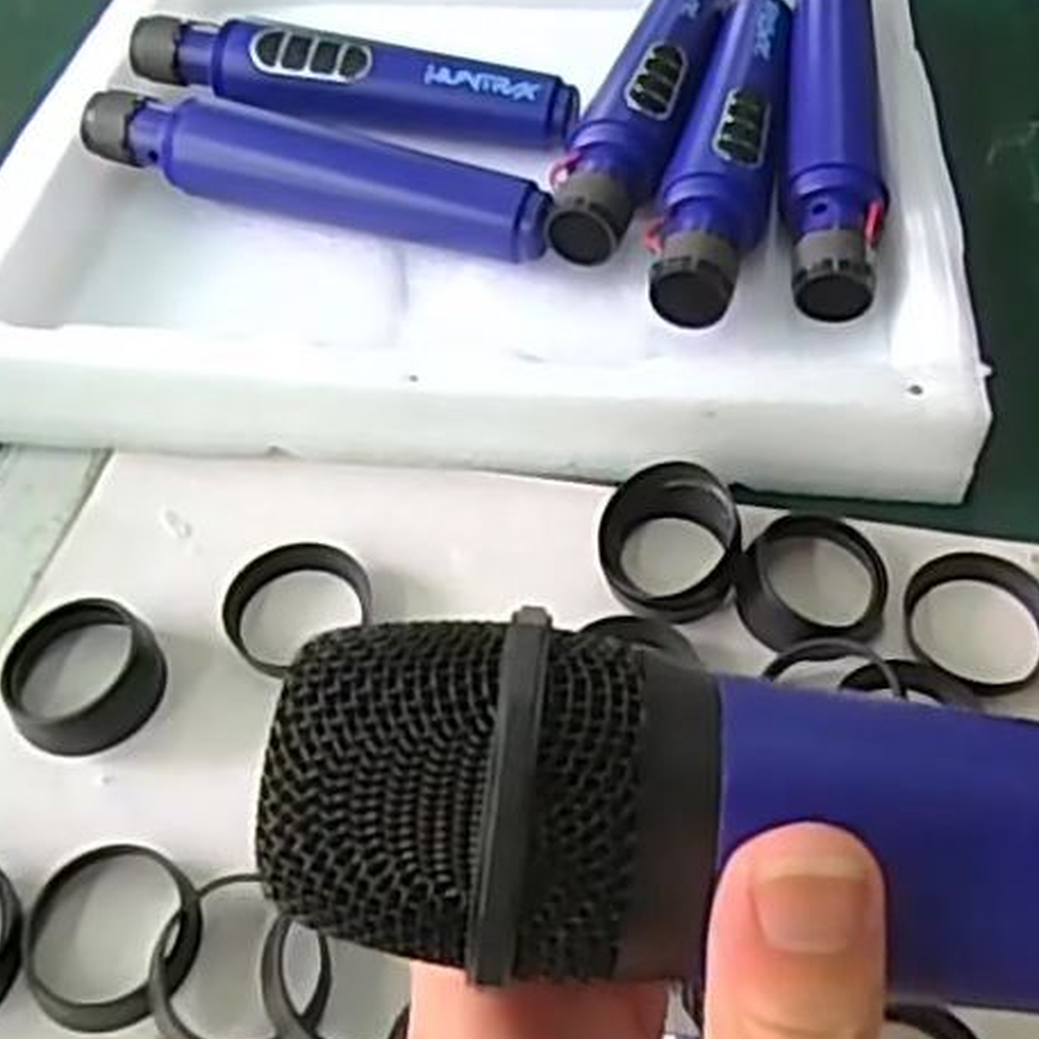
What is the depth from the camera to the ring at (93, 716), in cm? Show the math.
Edge pixels: (0, 677), (168, 677)
Physical size across the line of sight ≈ 4.9 cm
Size in the image = 168 - 0 = 168 px
Focal length ≈ 1290 px
Depth = focal length × physical size / size in the image = 1290 × 4.9 / 168 = 37.6 cm
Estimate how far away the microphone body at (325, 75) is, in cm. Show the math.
Edge pixels: (130, 40), (573, 123)
Physical size across the line of sight ≈ 18.4 cm
Size in the image = √((573 - 130)² + (123 - 40)²) = 451 px
Depth = focal length × physical size / size in the image = 1290 × 18.4 / 451 = 52.6 cm
